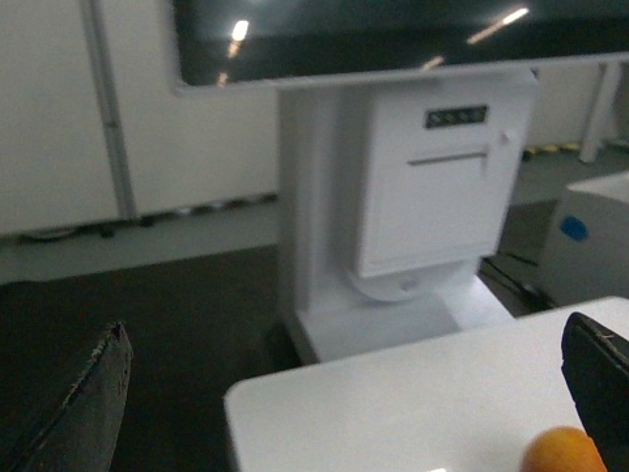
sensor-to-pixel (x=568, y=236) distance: 529 mm
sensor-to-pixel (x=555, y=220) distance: 548 mm
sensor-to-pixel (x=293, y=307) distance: 478 mm
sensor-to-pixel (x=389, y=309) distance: 476 mm
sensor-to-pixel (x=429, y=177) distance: 375 mm
